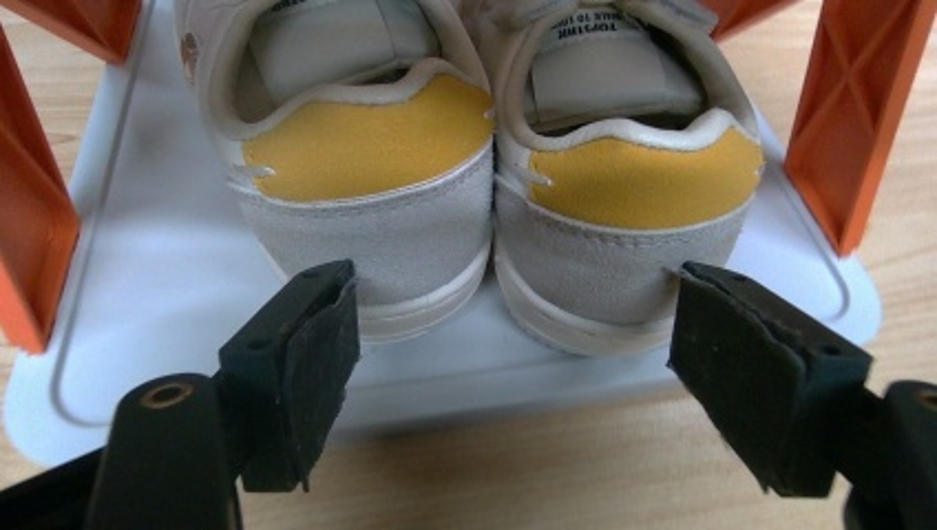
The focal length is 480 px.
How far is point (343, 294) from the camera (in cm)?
8.3
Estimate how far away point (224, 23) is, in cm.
8.3
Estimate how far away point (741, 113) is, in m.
0.09
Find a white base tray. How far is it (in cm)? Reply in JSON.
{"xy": [173, 281], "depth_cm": 13.4}
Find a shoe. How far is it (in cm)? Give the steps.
Location: (330, 160)
Edge pixels: (230, 171), (491, 171)
Size in the image = 491 - 230 = 261 px
Real size ~ 4.6 cm
Distance = focal length * real size / size in the image = 480 * 4.6 / 261 = 8.5 cm
